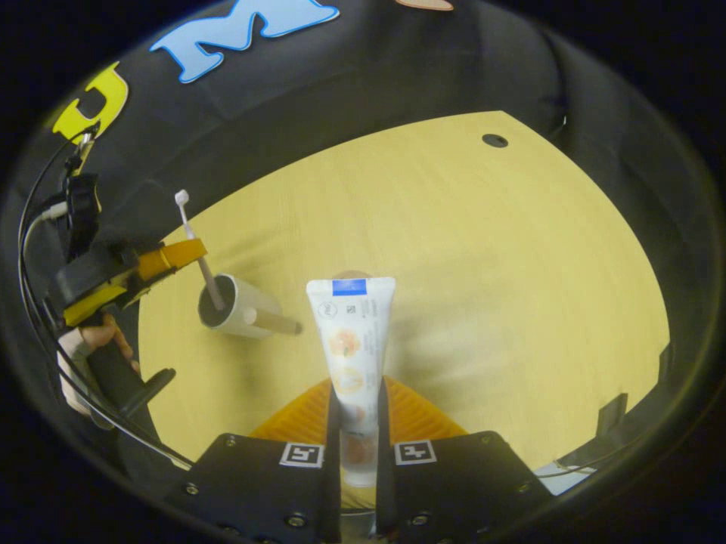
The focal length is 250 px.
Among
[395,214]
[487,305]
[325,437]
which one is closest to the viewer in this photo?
[325,437]

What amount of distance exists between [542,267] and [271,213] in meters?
0.46

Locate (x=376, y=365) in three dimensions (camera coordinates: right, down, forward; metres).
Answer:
(0.007, 0.052, 0.115)

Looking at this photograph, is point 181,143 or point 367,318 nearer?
point 367,318

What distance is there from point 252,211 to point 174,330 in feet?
1.05

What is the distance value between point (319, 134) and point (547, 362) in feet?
1.83

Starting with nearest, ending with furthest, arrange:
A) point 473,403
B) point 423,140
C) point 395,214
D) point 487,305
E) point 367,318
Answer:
1. point 367,318
2. point 473,403
3. point 487,305
4. point 395,214
5. point 423,140

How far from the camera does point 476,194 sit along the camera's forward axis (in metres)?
0.35

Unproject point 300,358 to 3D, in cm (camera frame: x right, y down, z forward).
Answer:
(-8.3, 13.0, 30.8)

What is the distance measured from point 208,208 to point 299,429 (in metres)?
0.62

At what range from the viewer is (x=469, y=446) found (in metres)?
0.06

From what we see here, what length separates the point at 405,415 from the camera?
0.310 ft

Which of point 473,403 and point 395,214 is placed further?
point 395,214

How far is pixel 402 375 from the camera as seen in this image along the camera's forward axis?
27.2 centimetres

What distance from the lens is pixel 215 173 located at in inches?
16.64

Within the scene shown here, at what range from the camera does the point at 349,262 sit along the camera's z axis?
355mm

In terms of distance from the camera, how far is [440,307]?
0.30 metres

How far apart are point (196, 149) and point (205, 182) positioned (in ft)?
0.33

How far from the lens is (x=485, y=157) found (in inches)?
14.97

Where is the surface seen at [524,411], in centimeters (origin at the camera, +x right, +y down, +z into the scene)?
(20.6, 18.7, 21.3)

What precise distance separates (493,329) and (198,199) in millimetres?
647

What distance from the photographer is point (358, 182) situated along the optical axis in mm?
418

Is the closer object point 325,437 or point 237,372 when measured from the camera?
point 325,437
